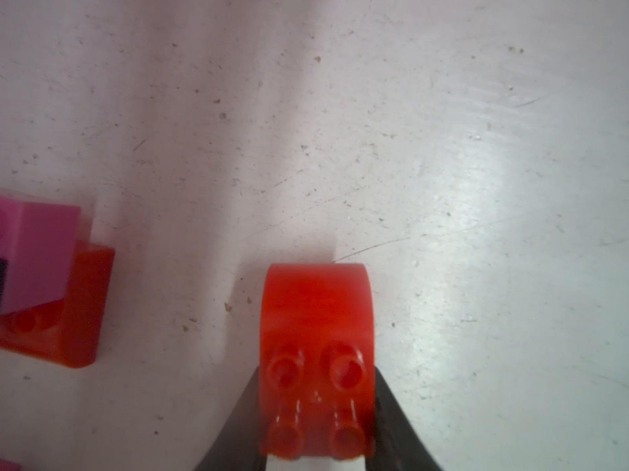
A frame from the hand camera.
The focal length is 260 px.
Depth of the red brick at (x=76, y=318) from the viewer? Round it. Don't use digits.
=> Four inches
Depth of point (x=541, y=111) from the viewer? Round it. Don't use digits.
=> Four inches
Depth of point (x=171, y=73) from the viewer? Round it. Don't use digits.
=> Four inches
